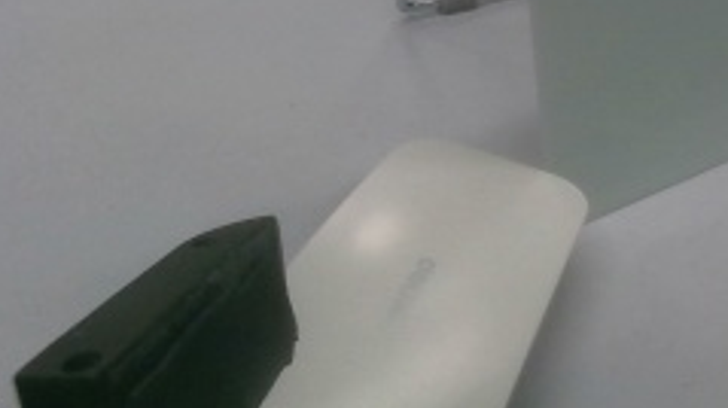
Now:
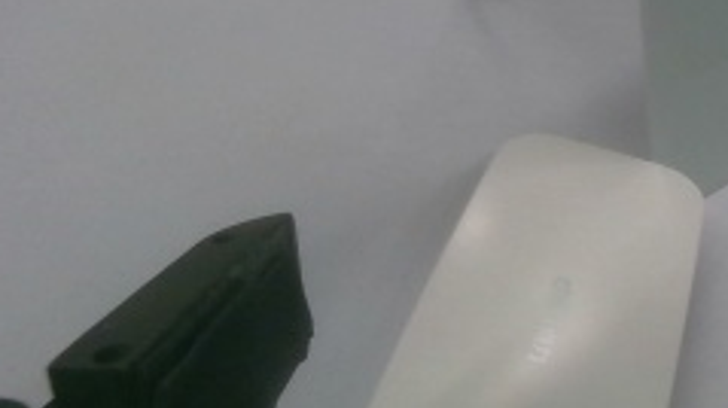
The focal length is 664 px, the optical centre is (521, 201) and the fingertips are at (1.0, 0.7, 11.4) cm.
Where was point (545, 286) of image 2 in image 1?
[410, 268]
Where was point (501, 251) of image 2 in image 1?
[372, 235]
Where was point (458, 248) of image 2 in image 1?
[329, 231]
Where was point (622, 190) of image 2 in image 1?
[506, 191]
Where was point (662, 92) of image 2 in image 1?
[551, 103]
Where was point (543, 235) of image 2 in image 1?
[418, 225]
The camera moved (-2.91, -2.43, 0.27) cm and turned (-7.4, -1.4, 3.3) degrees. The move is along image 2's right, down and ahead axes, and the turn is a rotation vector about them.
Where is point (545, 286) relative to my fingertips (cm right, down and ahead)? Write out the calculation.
In image 1: (410, 268)
Lens distortion: small
With the camera's turn undone = (410, 268) rotated by (7.4, 1.4, -3.3) degrees = (429, 188)
Shift in x = 429 - 545 = -116 px
Pixels from centre = 429 - 521 = -92 px
Depth = (focal length * move right - pixels from centre * move ahead) / shift = (664 * (-2.91) - (-92) * 0.27) / (-116) = (-1932.24 - (-24.84)) / (-116) = -1907.4 / (-116) = 16.4 cm
Right of the camera = (x - centre x) * depth / focal length = (545 - 521) * 16.4 / 664 = 0.6 cm
Down from the camera = (y - centre y) * depth / focal length = (286 - 201) * 16.4 / 664 = 2.1 cm
Offset = (right, down, depth) - fingertips = (0.6, 2.1, 16.4) - (1.0, 0.7, 11.4) = (-0.4, 1.4, 5.0) cm
Between the fingers? no
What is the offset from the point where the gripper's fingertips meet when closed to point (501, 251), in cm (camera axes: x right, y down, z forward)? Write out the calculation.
In image 1: (372, 235)
Lens distortion: small
With the camera's turn undone = (372, 235) rotated by (7.4, 1.4, -3.3) degrees = (389, 157)
Shift in x = 389 - 501 = -112 px
Pixels from centre = 389 - 521 = -132 px
Depth = (focal length * move right - pixels from centre * move ahead) / shift = (664 * (-2.91) - (-132) * 0.27) / (-112) = (-1932.24 - (-35.64)) / (-112) = -1896.6 / (-112) = 16.9 cm
Right of the camera = (x - centre x) * depth / focal length = (501 - 521) * 16.9 / 664 = -0.5 cm
Down from the camera = (y - centre y) * depth / focal length = (251 - 201) * 16.9 / 664 = 1.3 cm
Offset = (right, down, depth) - fingertips = (-0.5, 1.3, 16.9) - (1.0, 0.7, 11.4) = (-1.5, 0.6, 5.5) cm
Between the fingers? no
